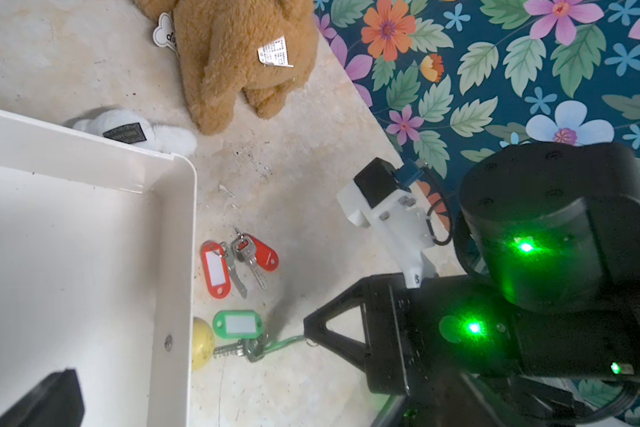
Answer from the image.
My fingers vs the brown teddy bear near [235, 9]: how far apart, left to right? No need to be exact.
Left: 3 cm
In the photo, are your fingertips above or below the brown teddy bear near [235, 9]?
Below
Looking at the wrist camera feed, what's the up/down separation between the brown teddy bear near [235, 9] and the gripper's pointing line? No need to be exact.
Up: 6 cm
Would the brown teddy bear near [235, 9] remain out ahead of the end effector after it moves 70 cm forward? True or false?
False
